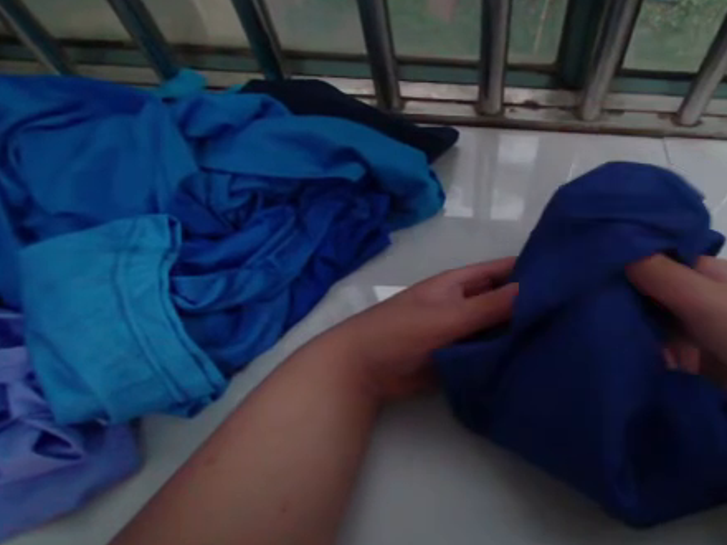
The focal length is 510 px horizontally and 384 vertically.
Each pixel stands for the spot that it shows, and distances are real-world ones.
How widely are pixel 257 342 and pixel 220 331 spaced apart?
26 millimetres

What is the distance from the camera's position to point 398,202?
0.402 meters

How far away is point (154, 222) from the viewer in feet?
1.186

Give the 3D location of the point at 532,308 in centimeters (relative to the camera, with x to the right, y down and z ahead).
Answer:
(7.8, 2.2, 22.9)

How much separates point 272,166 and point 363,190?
0.064m

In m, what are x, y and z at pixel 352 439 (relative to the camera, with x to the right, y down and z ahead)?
(-0.005, 0.116, 0.276)

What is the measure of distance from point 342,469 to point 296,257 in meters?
0.188

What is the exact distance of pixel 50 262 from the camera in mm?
327

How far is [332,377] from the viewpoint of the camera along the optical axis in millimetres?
270

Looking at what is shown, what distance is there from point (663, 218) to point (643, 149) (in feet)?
1.067

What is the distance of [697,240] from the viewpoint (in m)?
0.233

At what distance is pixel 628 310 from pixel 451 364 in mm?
99

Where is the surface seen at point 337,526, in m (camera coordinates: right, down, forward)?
(-0.013, 0.171, 0.265)

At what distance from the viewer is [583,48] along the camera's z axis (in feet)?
1.572

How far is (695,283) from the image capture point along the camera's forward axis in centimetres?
19.9

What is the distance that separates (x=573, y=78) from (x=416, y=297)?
0.396 m

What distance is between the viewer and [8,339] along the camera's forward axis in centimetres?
36.5

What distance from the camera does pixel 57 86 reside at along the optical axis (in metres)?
0.423
